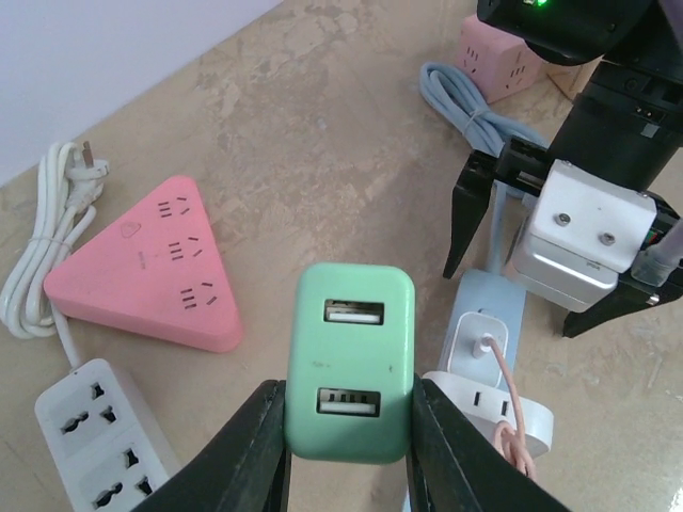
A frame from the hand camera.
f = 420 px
- If the frame stays fixed, which way must the picture move to put the white adapter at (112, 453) in the centre, right or left?
= right
- If this shot were displayed unmirrored, unlike a selfie preview, is the mint-green USB charger plug on the left or right of the white adapter?
= right
- The pink triangular power strip would linger in the frame longest under a pan in which direction, right or left?
= left
- Adding atmospheric haze in post, where far objects fade toward gray, which of the pink triangular power strip or the mint-green USB charger plug would fade more toward gray?
= the pink triangular power strip
- In the picture, is moving to the pink triangular power strip from the centre a move away from or towards the left edge?
= towards
